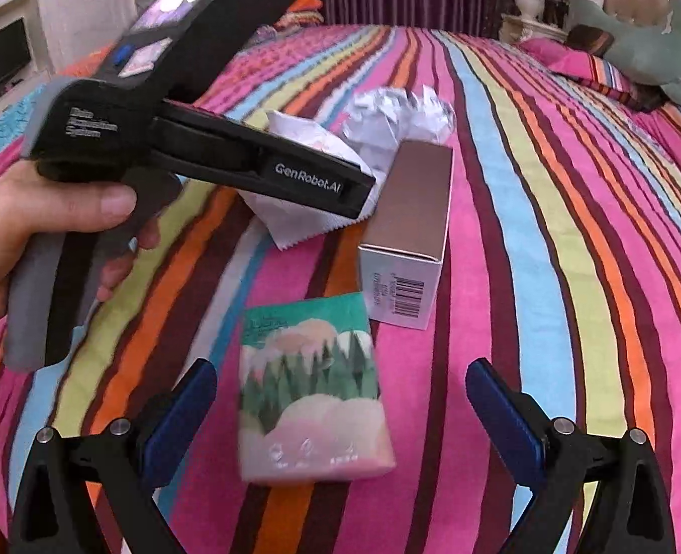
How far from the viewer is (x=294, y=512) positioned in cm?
9.5

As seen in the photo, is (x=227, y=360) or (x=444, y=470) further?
(x=227, y=360)

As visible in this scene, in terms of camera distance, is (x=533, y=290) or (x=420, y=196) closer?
(x=420, y=196)

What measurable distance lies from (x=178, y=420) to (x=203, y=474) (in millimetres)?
53

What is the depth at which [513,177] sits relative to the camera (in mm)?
221

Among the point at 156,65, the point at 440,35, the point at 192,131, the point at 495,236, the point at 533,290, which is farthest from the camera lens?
the point at 440,35

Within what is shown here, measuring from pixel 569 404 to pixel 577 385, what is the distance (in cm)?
1.3

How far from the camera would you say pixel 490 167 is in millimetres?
229

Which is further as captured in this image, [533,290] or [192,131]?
[533,290]

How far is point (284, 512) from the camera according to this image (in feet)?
0.313

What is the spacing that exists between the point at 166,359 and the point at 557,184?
31.5cm

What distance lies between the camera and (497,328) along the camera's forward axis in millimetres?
141

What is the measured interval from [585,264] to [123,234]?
265 mm

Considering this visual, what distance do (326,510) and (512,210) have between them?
215mm

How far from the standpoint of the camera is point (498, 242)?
0.577 feet

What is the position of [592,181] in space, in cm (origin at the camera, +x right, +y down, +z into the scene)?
(25.4, -9.5, 22.2)

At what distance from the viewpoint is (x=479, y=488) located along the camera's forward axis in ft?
0.314

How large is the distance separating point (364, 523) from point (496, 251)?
163 millimetres

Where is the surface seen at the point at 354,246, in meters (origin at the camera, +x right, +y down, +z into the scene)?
(0.008, -0.017, 0.167)

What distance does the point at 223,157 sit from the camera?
0.094 m

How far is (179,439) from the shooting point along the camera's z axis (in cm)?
7.3

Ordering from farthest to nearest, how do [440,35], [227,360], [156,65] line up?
1. [440,35]
2. [227,360]
3. [156,65]

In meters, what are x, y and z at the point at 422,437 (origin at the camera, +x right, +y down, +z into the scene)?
(0.034, 0.067, 0.113)
